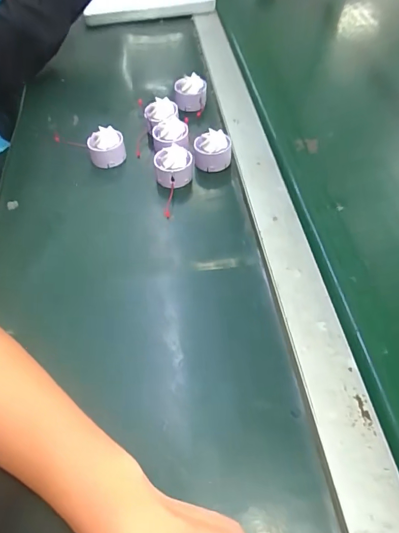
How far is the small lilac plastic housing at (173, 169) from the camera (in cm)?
50.0
